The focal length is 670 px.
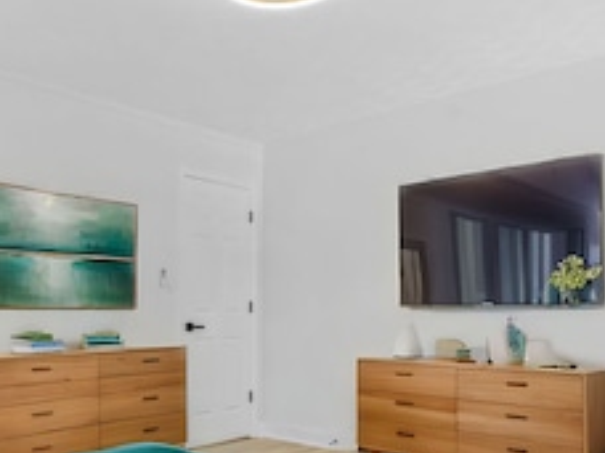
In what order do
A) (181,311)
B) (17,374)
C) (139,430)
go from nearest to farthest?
(17,374), (139,430), (181,311)

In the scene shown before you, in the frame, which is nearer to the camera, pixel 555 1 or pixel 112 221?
pixel 555 1

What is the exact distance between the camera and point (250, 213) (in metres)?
5.56

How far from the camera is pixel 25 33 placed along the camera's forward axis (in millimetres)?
3370

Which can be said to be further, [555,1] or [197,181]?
[197,181]

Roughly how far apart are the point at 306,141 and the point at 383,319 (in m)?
1.54

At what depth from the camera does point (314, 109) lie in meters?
4.90

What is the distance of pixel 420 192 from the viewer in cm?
477

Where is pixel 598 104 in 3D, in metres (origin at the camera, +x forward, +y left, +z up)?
(4.22, -1.61, 0.65)

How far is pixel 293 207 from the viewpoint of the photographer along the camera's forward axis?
544 centimetres

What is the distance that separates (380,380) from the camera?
169 inches

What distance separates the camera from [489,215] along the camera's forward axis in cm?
444

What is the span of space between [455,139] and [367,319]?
1.36 metres

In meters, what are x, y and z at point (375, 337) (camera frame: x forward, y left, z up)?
(4.89, -0.48, -0.82)

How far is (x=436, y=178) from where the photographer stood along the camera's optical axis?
4.73m

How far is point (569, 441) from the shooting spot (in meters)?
3.59

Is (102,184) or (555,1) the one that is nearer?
(555,1)

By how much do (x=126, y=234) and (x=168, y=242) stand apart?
0.40 m

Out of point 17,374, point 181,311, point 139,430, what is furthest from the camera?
point 181,311

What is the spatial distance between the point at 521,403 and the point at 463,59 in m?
1.94

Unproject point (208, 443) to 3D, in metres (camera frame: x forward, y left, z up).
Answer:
(4.92, 0.75, -1.67)

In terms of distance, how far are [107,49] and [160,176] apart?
1.34m

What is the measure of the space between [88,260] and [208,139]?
1473mm
